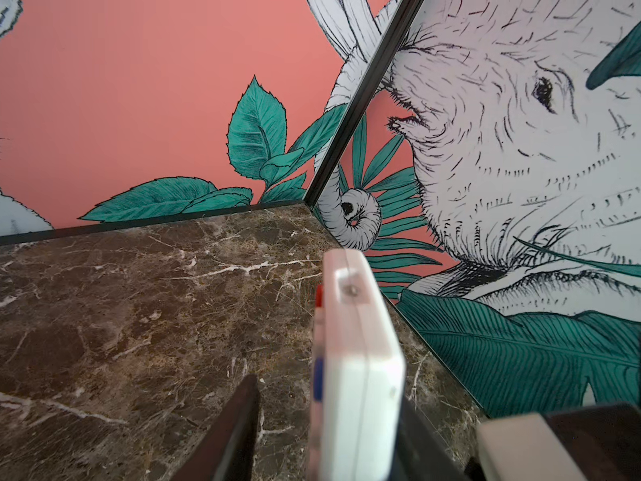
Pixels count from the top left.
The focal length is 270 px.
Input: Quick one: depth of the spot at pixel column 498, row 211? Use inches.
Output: 21
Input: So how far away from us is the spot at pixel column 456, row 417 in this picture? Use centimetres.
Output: 52
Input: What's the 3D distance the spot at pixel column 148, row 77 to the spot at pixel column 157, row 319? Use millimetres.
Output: 326
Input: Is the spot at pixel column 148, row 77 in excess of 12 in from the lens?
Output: yes
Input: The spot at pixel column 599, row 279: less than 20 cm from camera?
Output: no
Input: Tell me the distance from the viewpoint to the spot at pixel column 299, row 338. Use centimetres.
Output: 47
